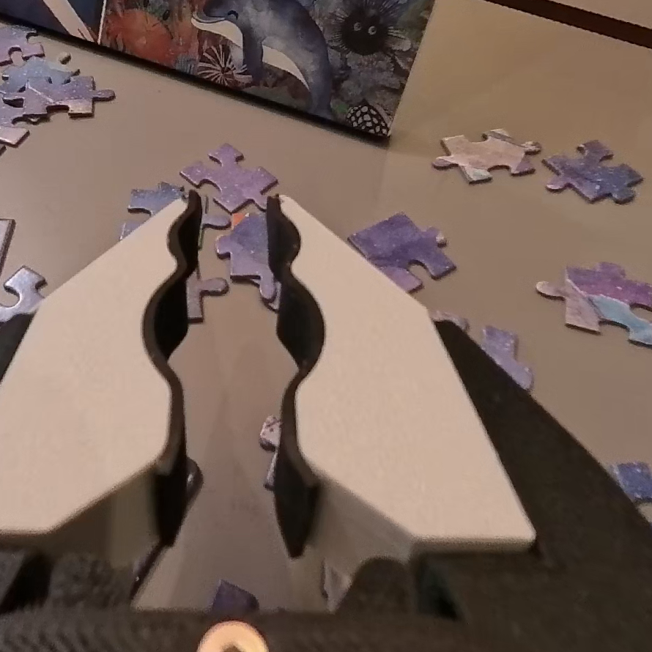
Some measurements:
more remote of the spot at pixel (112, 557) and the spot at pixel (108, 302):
The spot at pixel (108, 302)
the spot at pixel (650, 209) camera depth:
26.0 cm
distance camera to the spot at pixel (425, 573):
6.8 cm
